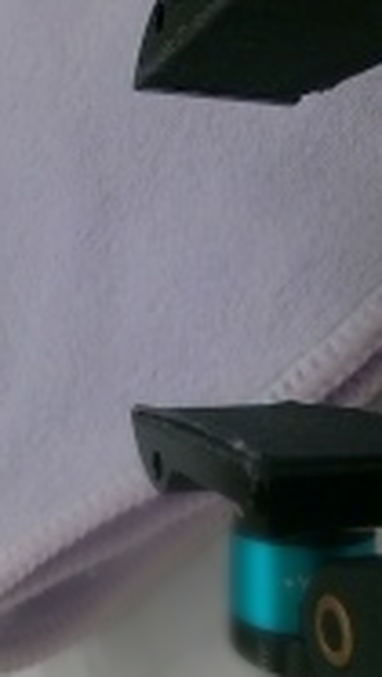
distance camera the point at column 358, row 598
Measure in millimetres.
66

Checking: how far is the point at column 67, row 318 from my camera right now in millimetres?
182

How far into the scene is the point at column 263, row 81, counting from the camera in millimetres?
103

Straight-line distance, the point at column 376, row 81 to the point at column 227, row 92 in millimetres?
39

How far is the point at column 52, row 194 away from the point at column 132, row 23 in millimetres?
46

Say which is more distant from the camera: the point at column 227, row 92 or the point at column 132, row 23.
point at column 132, row 23

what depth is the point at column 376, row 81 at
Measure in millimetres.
136

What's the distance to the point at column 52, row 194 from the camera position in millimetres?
195

